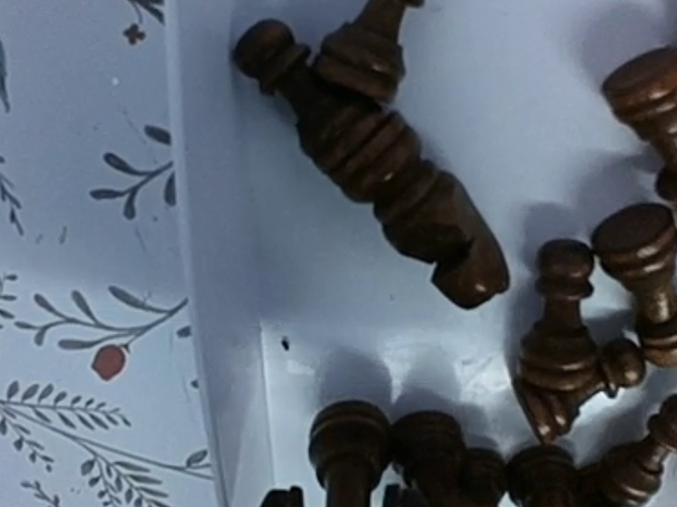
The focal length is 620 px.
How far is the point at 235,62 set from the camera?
10.1 cm

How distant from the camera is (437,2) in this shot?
0.339 ft

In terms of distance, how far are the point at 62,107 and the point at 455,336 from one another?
0.312 feet

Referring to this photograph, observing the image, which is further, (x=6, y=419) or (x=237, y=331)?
(x=6, y=419)

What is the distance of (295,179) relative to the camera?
116 millimetres

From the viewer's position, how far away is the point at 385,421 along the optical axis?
0.125 meters

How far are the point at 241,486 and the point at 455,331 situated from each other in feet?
0.174

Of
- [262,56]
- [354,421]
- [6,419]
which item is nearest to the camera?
[262,56]

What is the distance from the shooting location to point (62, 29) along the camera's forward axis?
11.2cm

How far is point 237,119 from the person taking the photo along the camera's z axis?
10.7 centimetres

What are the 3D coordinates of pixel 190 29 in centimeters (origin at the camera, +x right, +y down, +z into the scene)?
(-2.1, -3.1, 8.0)

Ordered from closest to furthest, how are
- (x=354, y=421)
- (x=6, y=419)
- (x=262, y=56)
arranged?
(x=262, y=56)
(x=354, y=421)
(x=6, y=419)

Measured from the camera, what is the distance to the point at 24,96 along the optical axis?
0.117 metres

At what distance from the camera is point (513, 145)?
0.363ft

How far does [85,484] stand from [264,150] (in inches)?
4.23

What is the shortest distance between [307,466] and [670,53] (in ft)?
0.387

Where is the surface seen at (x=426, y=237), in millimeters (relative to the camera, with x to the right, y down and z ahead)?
(15, -3, 106)

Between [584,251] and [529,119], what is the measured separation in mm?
27

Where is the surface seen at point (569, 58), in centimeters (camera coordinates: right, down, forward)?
(4.3, -3.5, 10.4)

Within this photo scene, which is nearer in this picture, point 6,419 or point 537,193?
point 537,193

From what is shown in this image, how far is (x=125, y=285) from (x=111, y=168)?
0.026 m

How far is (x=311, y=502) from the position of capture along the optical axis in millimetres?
144
